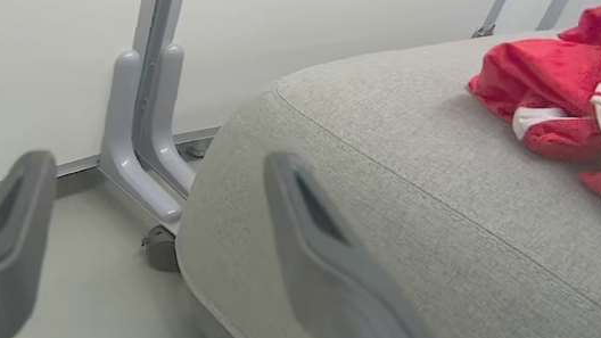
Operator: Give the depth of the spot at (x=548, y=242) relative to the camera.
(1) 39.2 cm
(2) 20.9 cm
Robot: 1
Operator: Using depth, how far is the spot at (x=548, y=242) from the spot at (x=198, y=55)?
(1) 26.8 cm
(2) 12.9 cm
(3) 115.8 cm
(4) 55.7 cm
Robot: 4
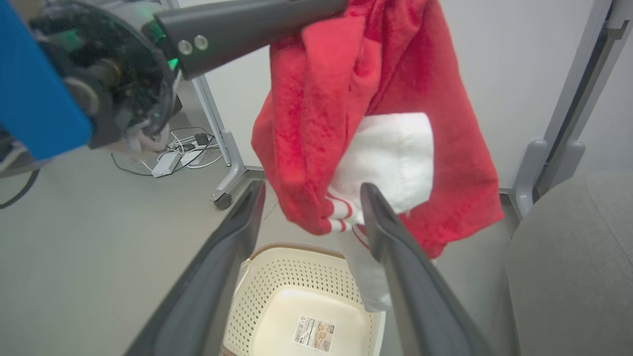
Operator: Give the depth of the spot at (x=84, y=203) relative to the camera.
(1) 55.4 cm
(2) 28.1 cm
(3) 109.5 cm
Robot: 3
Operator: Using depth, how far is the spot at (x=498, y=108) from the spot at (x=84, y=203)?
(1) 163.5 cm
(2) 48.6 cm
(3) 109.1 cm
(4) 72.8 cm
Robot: 1
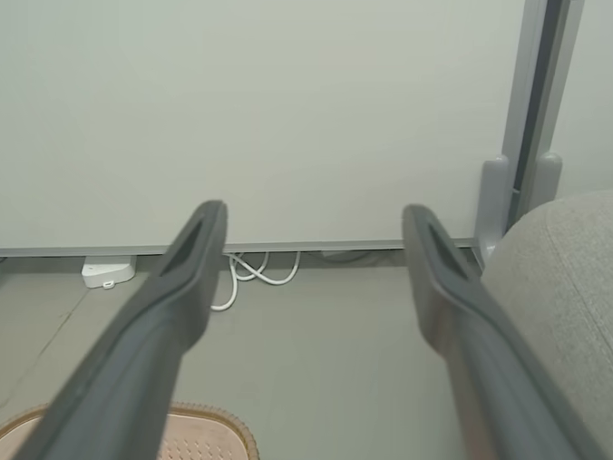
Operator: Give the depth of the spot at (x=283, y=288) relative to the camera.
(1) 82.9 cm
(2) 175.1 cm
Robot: 1
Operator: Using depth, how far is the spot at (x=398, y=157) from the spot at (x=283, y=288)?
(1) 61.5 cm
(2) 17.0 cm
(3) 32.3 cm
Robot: 3
